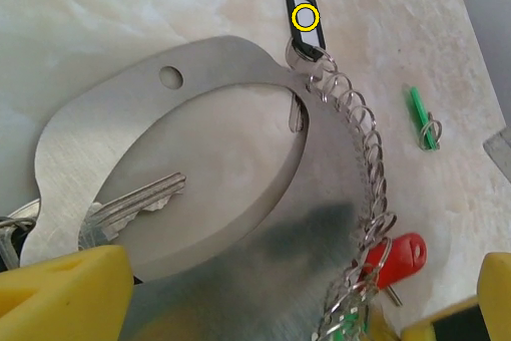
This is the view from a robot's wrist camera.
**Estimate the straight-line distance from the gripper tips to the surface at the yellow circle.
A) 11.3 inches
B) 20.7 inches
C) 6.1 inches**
C)

